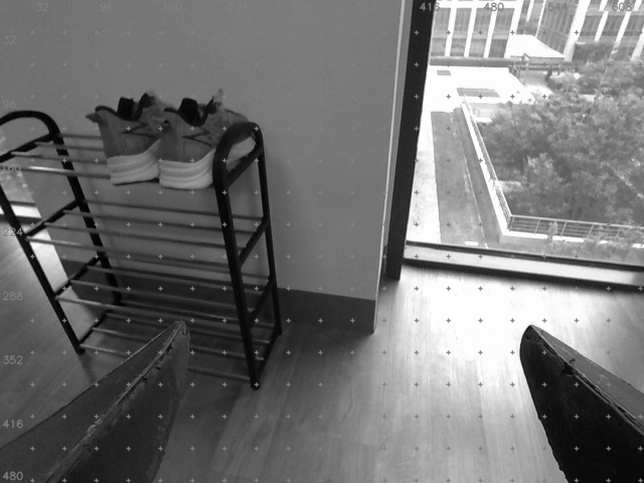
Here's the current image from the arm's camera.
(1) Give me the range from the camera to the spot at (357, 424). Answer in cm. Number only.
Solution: 85.2
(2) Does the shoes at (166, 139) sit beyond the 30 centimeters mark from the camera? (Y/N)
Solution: Y.
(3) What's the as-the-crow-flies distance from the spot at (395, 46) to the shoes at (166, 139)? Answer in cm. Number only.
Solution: 39.3
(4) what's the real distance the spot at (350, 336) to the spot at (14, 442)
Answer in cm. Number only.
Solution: 101.6
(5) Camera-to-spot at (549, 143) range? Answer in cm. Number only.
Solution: 103.1
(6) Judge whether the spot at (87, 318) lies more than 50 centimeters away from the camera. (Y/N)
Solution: Y.
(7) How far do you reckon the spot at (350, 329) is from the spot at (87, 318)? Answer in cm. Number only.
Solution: 74.3
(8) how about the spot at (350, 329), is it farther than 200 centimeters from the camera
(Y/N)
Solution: N.
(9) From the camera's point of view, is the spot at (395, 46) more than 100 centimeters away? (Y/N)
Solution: N.
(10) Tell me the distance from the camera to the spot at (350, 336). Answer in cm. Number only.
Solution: 104.8
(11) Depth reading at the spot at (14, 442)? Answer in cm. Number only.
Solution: 6.0
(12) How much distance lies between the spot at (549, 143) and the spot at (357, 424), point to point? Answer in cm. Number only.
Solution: 84.6
